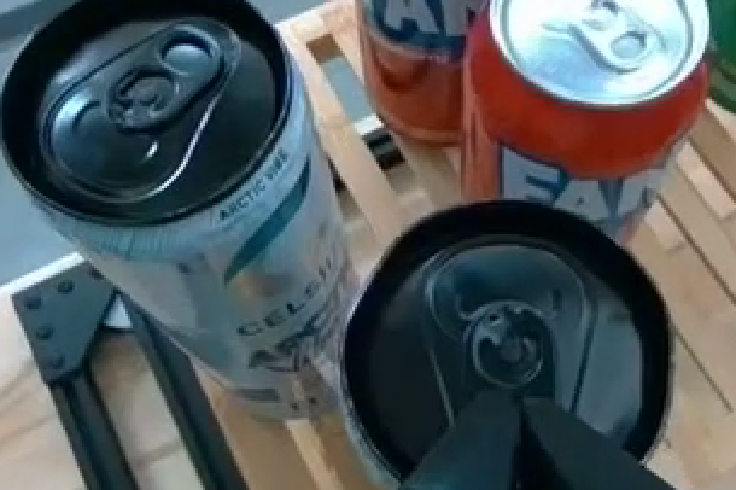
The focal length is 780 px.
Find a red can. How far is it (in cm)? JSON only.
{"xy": [587, 71], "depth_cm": 18.7}
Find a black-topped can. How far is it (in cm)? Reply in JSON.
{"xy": [505, 305], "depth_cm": 12.8}
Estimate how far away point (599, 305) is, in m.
0.130
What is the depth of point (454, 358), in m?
0.125
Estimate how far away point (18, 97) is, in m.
0.144
